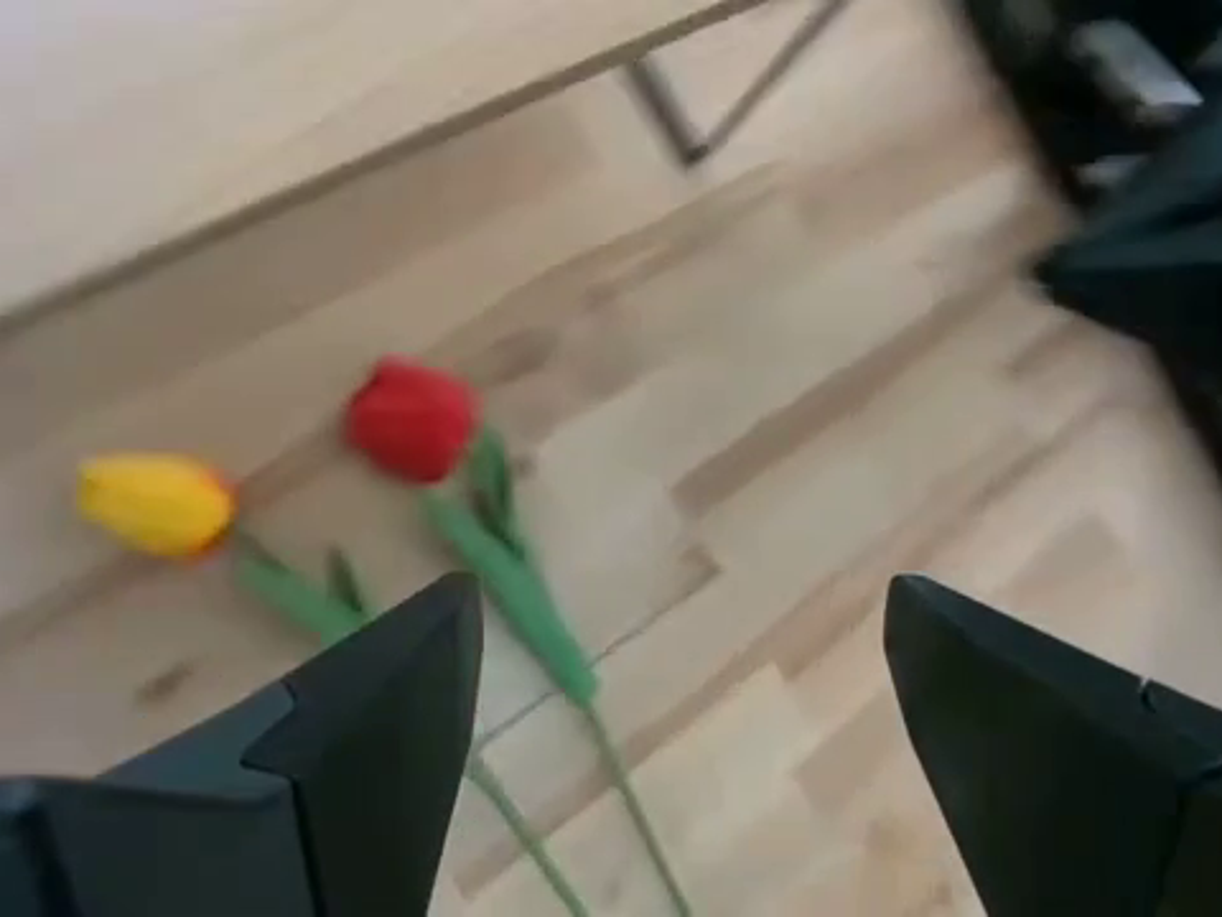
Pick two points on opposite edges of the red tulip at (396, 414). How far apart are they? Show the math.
Real span ≈ 4.9 cm
Edge pixels: (351, 397), (467, 443)
Span in pixels = √((467 - 351)² + (443 - 397)²) = 125 px
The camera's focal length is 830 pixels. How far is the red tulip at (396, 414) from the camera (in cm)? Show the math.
Depth = focal length · real span / span in pixels = 830 · 4.9 / 125 = 32.5 cm
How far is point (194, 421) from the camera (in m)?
0.31
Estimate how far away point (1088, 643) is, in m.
0.42
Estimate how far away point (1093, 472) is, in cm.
44.0
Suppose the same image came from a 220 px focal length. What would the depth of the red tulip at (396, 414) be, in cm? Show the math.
Depth = focal length · real span / span in pixels = 220 · 4.9 / 125 = 8.6 cm
